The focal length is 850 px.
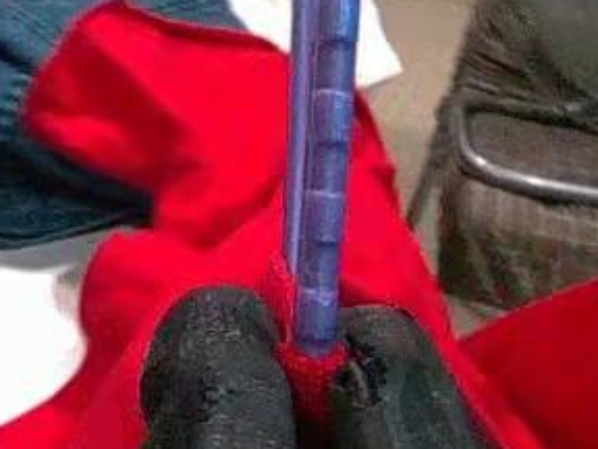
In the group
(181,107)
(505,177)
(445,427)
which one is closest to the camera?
(445,427)

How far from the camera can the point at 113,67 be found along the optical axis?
304mm

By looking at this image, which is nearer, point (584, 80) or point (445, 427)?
point (445, 427)

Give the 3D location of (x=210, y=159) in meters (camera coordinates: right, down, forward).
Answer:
(-0.031, -0.022, 0.296)

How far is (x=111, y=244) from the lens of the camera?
0.24 meters

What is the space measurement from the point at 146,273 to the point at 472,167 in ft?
2.82

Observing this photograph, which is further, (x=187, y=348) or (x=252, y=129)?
(x=252, y=129)

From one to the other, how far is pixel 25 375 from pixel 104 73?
0.371 ft

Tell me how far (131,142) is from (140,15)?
5.2cm

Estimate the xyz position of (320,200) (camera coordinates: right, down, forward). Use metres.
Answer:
(0.002, -0.002, 0.085)

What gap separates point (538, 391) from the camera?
21.1 centimetres

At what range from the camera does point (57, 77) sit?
1.013ft

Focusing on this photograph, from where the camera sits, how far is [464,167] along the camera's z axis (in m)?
1.05

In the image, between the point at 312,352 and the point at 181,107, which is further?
the point at 181,107

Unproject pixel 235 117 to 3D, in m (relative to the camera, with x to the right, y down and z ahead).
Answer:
(-0.024, -0.039, 0.316)

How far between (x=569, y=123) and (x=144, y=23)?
91.1cm

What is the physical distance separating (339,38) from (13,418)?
0.20m

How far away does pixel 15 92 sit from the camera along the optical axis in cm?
32.6

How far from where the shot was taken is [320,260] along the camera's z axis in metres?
0.08

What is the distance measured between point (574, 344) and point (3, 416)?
0.540 ft

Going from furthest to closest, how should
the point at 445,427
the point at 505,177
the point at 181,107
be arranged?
the point at 505,177 → the point at 181,107 → the point at 445,427

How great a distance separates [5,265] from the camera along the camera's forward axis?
0.30m

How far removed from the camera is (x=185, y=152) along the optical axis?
298mm
